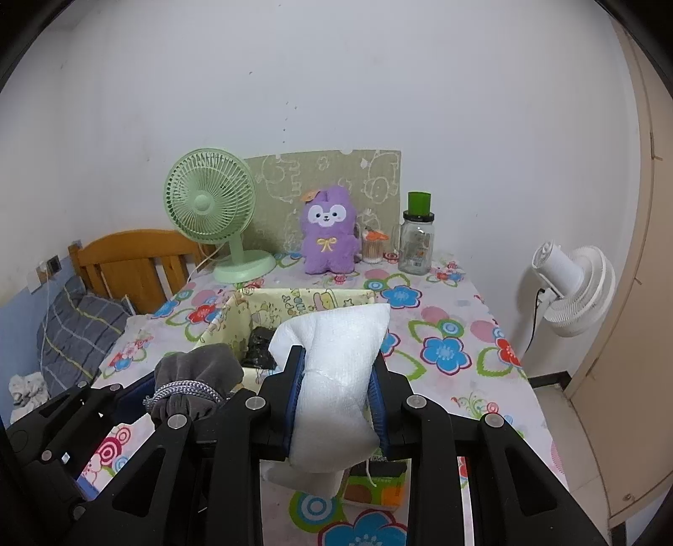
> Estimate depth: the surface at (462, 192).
60.6cm
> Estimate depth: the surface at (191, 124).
56.1cm
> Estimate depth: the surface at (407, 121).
53.5cm
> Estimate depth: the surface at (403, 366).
34.3cm
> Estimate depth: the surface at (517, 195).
57.9cm
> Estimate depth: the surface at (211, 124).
56.6cm
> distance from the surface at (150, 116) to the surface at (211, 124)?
26.8cm
